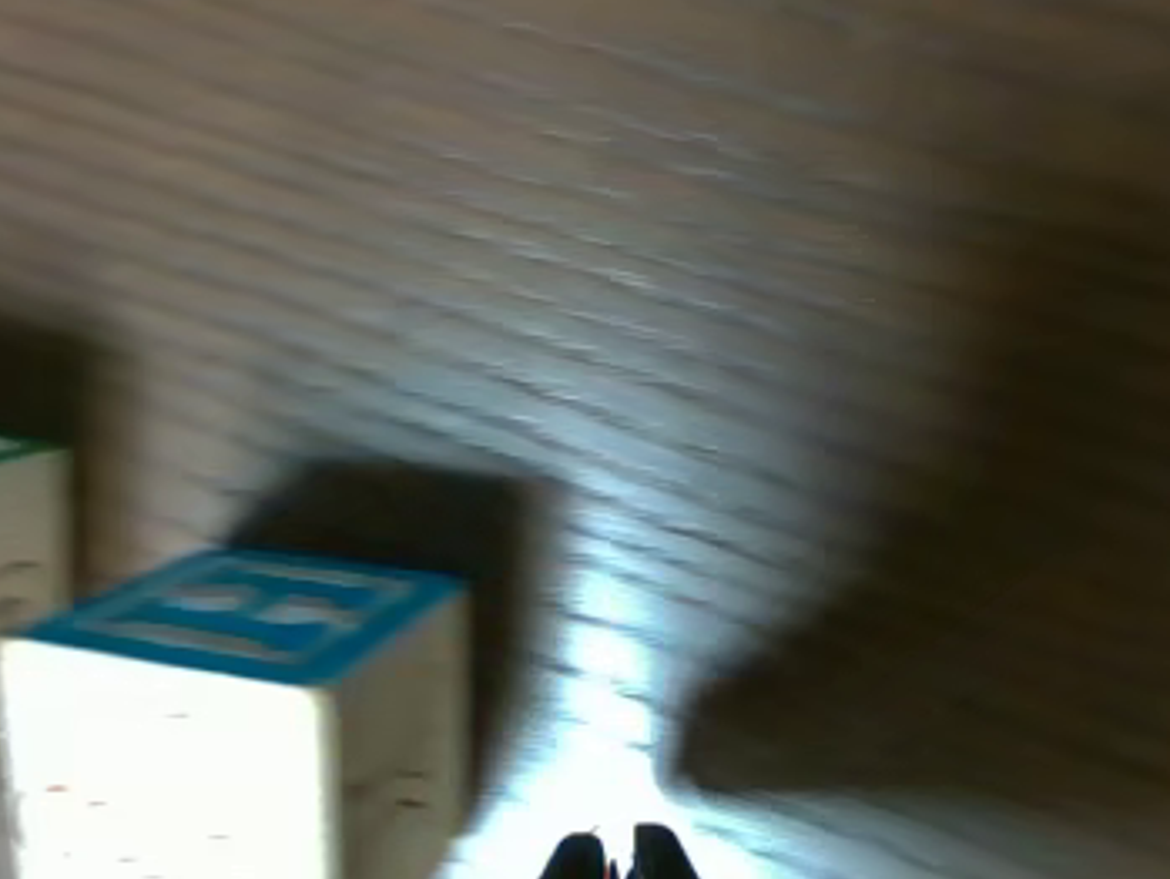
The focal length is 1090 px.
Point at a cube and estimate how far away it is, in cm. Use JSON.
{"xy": [232, 702], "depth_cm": 8.4}
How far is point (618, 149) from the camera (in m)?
0.09
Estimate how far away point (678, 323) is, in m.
0.10
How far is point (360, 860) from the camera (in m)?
0.09
